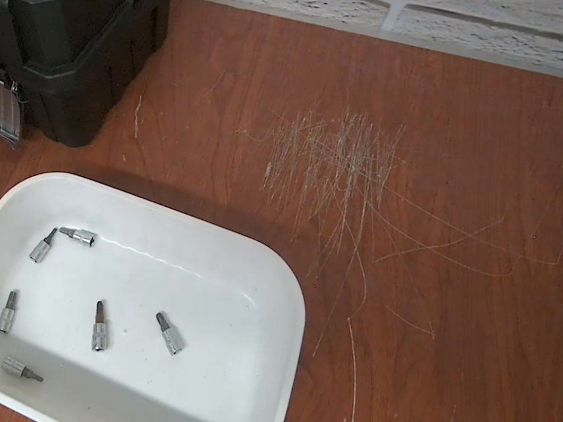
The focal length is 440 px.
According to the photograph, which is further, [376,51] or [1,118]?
[376,51]

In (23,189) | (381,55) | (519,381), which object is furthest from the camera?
(381,55)

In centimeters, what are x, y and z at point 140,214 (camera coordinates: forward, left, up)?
(34.6, 11.5, -0.3)

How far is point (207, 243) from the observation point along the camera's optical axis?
0.355 metres

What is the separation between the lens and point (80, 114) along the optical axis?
36.9 cm

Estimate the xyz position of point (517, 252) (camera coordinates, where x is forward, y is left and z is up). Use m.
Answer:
(0.469, -0.195, -0.035)

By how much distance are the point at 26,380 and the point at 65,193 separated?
14.4cm

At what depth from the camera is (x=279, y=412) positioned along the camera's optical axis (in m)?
0.289

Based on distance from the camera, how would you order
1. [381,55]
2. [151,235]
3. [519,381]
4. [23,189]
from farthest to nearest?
1. [381,55]
2. [519,381]
3. [151,235]
4. [23,189]

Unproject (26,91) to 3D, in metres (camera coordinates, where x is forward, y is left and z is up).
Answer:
(0.344, 0.219, 0.099)

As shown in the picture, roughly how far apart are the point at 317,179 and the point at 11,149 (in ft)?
0.993

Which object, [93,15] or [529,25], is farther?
[529,25]

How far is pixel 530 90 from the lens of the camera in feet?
1.854

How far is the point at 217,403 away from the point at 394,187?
25.4 centimetres

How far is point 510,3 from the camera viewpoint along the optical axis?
557mm

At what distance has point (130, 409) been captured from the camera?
0.318 metres

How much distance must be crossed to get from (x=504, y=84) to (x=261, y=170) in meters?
0.283

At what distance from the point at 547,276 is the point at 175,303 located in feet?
1.056

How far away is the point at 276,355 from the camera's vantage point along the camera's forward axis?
0.333 metres

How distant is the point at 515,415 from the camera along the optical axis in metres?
0.400

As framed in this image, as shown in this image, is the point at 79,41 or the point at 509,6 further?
the point at 509,6

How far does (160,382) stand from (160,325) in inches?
1.65

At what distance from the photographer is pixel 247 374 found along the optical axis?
13.93 inches
